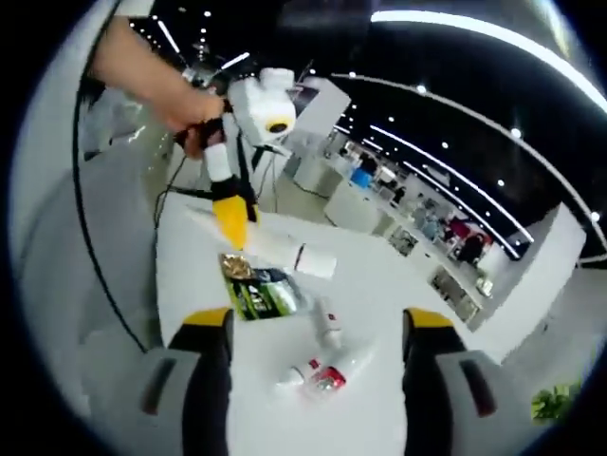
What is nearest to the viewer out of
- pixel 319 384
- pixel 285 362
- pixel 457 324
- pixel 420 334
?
pixel 420 334

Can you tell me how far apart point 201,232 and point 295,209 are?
8.286ft

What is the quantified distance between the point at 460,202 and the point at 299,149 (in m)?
4.511

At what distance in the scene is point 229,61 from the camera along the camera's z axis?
3.054 meters

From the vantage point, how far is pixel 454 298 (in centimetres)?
234.1

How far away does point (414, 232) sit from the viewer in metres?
2.713

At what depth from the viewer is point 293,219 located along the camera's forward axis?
67.5cm

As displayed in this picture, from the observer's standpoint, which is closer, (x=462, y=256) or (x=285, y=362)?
(x=285, y=362)

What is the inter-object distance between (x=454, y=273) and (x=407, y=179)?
3.509 m

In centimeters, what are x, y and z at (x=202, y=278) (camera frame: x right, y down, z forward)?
(-18.5, 9.2, 27.8)

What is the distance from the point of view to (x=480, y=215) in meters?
4.015

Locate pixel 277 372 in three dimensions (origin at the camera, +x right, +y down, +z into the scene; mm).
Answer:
(-53, 209, 214)

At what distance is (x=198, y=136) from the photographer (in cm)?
18.1

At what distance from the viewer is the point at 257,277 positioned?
35.2 centimetres

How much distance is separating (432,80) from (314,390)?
3461 mm

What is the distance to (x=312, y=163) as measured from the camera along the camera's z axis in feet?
12.439

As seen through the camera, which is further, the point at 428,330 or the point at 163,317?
the point at 163,317

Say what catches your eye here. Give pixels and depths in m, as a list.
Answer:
- sachet [260, 291]: 0.328 m
- bottle [306, 257]: 0.177 m
- tubes [326, 375]: 0.217 m
